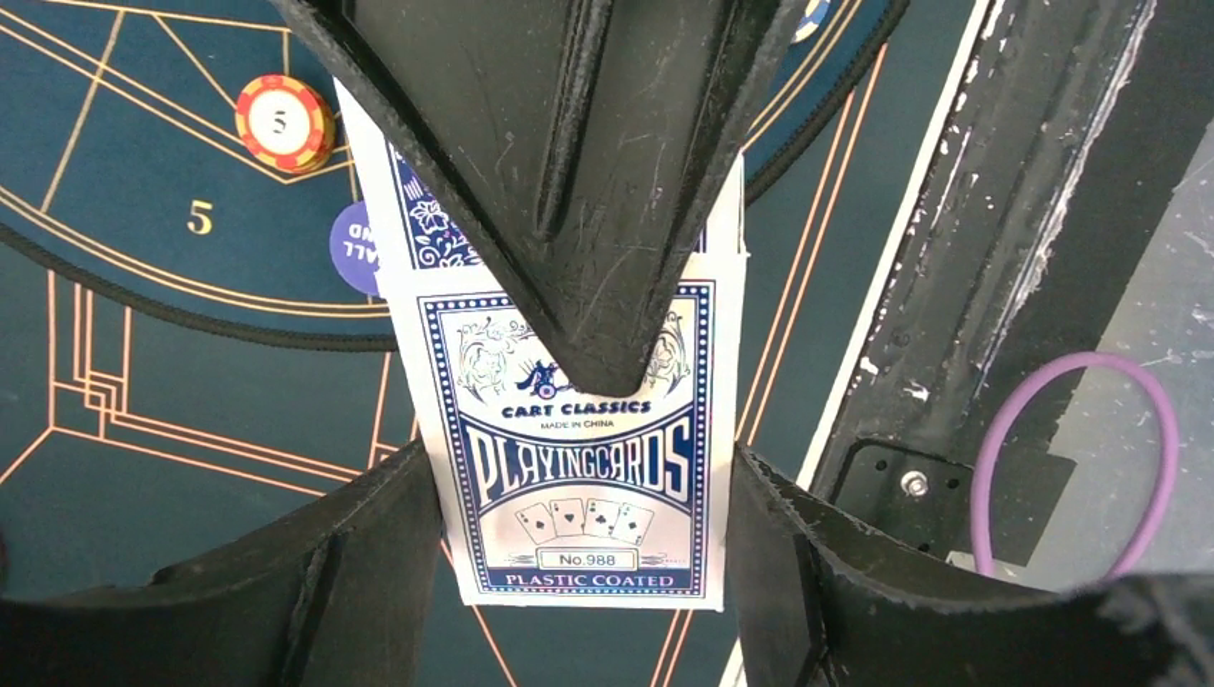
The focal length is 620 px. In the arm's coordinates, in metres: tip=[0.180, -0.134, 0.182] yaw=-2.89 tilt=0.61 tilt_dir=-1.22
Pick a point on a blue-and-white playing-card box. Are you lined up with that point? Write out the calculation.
Blue-and-white playing-card box: pixel (583, 475)
Going straight down, the gripper lands at: (583, 449)
Error right in the image ~ 0.002 m
Error up in the image ~ 0.004 m
Image right, in the arm's axes = (cos(yaw), sin(yaw)) = (cos(-2.89), sin(-2.89)) = (-0.969, -0.249)
Image up, in the arm's axes = (-sin(yaw), cos(yaw)) = (0.249, -0.969)
Move = error right * image right + error up * image up = 0.002 * (-0.969, -0.249) + 0.004 * (0.249, -0.969) = (-0.001, -0.004) m
Goal = tip + move = (0.180, -0.134) + (-0.001, -0.004) = (0.179, -0.138) m
Distance to move = sqrt((-0.001)**2 + (-0.004)**2) = 0.004 m
Lined up (within 0.02 m)? 0.004 < 0.02, so yes
